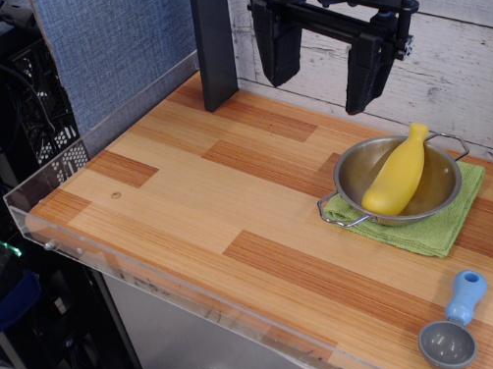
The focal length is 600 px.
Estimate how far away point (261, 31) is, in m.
0.332
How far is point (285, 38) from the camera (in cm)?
34.1
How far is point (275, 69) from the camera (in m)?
0.346
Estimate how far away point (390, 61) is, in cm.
32.4
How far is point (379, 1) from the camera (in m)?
0.288
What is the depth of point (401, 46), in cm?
29.7
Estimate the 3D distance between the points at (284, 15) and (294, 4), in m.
0.008
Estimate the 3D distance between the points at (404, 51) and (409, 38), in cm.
0.7
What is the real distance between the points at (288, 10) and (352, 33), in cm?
4.1
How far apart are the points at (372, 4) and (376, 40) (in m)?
0.017
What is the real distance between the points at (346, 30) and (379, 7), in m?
0.027
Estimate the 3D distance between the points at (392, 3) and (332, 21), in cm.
3.8
